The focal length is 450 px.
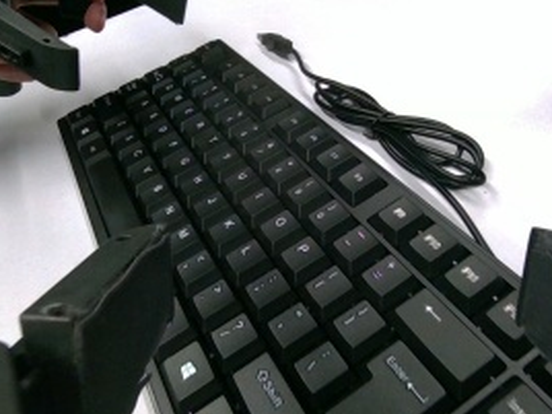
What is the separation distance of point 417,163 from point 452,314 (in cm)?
9.2

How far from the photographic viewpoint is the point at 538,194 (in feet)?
0.64

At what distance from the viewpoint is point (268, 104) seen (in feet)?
0.83

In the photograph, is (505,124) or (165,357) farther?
(505,124)

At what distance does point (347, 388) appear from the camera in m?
0.14

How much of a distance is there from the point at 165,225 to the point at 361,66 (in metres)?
0.17

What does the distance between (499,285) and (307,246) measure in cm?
7.1

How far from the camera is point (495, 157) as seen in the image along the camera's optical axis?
216mm

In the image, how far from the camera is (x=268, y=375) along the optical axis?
0.484ft

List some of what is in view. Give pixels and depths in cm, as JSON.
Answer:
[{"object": "keyboard", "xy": [297, 266], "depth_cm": 17.3}]

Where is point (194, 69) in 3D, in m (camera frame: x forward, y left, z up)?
(0.308, 0.055, 0.093)

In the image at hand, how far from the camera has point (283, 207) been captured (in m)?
0.20

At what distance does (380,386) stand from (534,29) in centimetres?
26.7

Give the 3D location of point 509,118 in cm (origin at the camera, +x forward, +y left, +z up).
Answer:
(23.3, -12.5, 4.7)

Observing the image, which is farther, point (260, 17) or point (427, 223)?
point (260, 17)

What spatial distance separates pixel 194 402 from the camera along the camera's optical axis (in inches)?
5.95

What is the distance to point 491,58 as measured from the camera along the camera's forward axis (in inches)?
10.76
